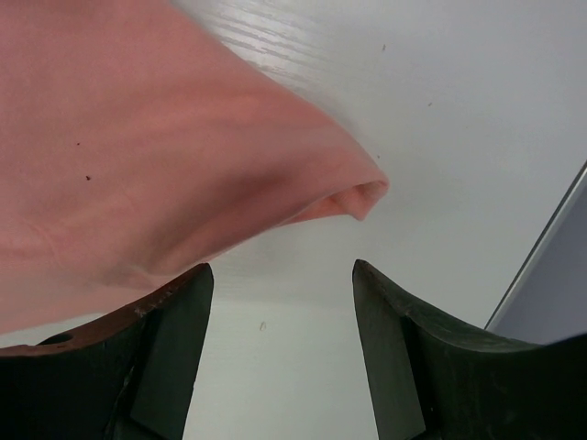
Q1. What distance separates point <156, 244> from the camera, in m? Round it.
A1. 0.19 m

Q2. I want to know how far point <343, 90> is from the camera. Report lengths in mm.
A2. 178 mm

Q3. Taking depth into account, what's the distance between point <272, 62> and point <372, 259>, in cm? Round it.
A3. 13 cm

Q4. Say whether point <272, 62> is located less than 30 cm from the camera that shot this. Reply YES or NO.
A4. YES

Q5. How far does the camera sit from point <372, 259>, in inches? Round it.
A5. 9 in

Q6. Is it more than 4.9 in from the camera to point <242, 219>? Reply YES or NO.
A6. YES

